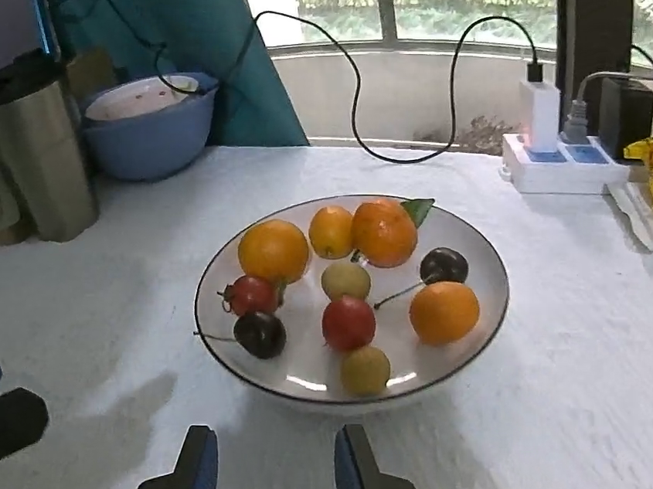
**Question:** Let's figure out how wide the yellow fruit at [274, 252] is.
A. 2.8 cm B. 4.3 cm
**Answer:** B. 4.3 cm

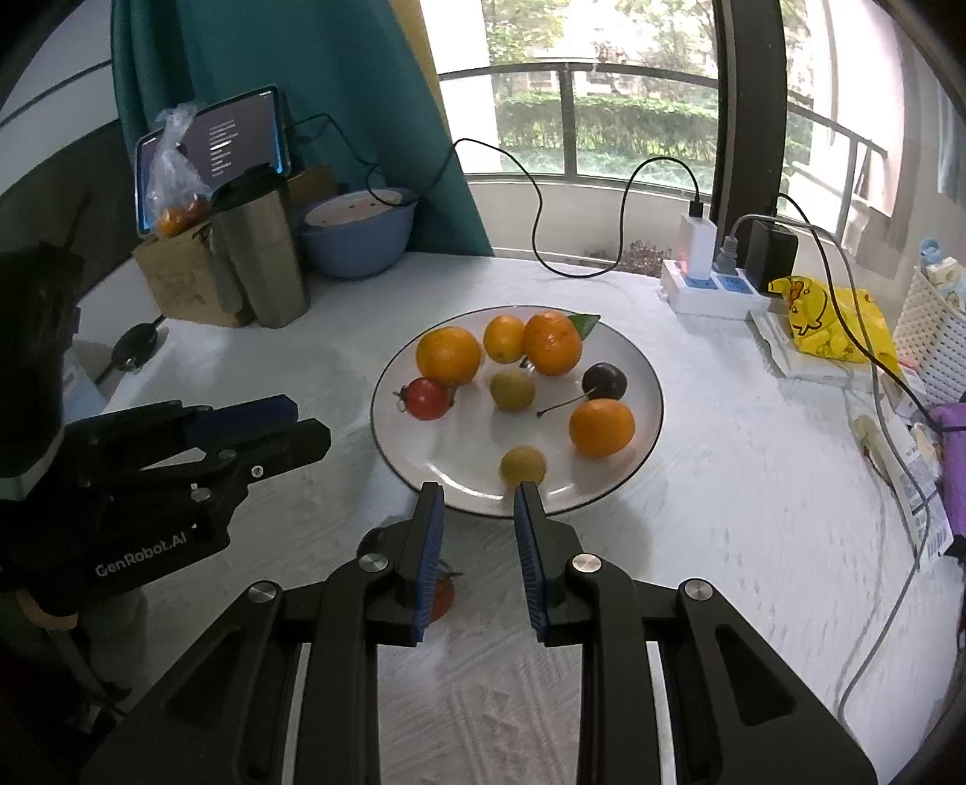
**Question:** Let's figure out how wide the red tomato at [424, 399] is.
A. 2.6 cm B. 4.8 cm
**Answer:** A. 2.6 cm

